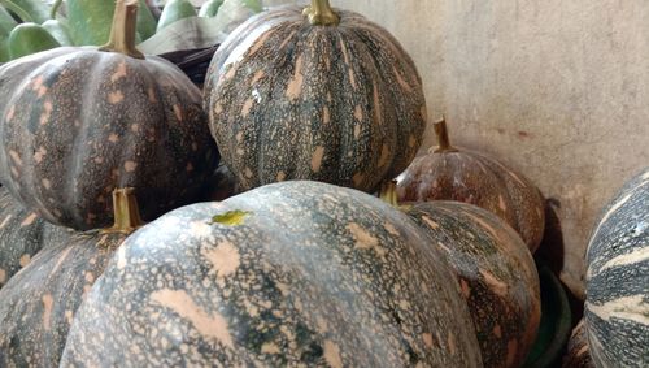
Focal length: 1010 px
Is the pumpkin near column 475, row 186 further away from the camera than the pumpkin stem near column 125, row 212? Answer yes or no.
Yes.

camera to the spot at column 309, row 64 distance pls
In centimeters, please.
That's 108.9 cm.

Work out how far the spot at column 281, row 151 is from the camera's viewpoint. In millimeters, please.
Maybe 1083 mm.

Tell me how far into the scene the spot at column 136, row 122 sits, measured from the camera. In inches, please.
43.4 in, roughly.

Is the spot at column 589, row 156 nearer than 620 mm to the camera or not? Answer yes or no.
No.

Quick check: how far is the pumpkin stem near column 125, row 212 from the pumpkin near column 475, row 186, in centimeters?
I'd say 51.9 cm.

